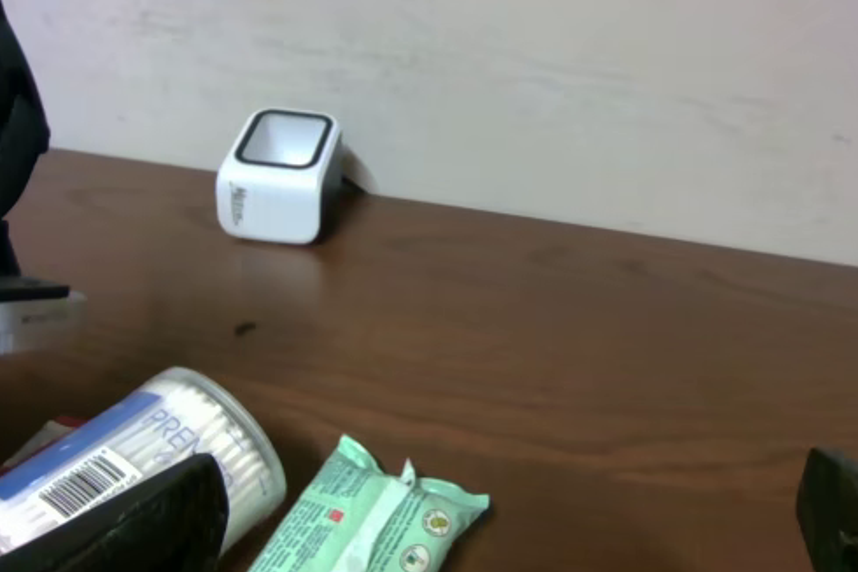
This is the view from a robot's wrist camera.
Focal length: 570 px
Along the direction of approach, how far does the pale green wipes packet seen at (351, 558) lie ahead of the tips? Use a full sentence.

Looking down the gripper's axis, the fingertips are behind the pale green wipes packet seen at (351, 558) by 3.5in.

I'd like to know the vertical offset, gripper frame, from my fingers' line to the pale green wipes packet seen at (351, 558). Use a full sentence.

Viewed through the wrist-mounted camera, the pale green wipes packet seen at (351, 558) is displaced vertically from the gripper's boresight by 4.6in down.

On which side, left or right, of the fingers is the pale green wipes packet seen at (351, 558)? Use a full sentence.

To reach the pale green wipes packet seen at (351, 558), the hand has to go left.

